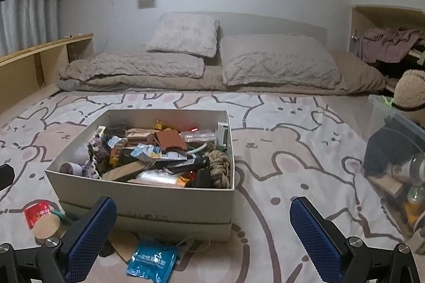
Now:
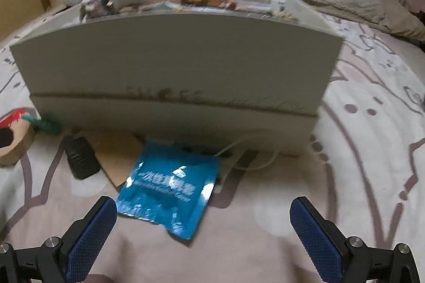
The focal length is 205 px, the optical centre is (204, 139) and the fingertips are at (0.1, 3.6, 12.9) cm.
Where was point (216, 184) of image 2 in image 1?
[177, 260]
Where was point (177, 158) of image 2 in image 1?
[157, 247]
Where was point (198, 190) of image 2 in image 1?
[168, 263]
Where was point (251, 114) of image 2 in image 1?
[194, 225]
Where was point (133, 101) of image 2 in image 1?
[131, 218]
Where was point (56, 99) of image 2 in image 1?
[79, 208]
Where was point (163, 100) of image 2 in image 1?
[147, 219]
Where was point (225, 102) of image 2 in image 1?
[179, 221]
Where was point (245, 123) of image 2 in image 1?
[191, 229]
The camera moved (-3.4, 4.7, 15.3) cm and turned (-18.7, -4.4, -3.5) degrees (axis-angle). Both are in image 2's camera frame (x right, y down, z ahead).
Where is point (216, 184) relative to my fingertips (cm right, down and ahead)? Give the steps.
Match in image 1: (177, 260)
Lens distortion: too large to triangulate
Depth by eye ≈ 15.5 cm
Right of the camera = (x - centre x) * depth / focal length = (216 - 204) * 15.5 / 205 = 0.9 cm
Down from the camera = (y - centre y) * depth / focal length = (184 - 139) * 15.5 / 205 = 3.4 cm
From the fingertips = (right, down, depth) - fingertips = (0.9, 3.4, 15.5) - (0.1, 3.6, 12.9) = (0.8, -0.2, 2.6) cm
Would the fingertips close on that exact spot? no
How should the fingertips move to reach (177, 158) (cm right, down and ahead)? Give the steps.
Match in image 1: (157, 247)
Lens distortion: too large to triangulate
Depth by eye ≈ 15.8 cm
Right of the camera = (x - centre x) * depth / focal length = (177 - 204) * 15.8 / 205 = -2.1 cm
Down from the camera = (y - centre y) * depth / focal length = (158 - 139) * 15.8 / 205 = 1.5 cm
From the fingertips = (right, down, depth) - fingertips = (-2.1, 1.5, 15.8) - (0.1, 3.6, 12.9) = (-2.2, -2.1, 2.9) cm
Would the fingertips close on that exact spot? no
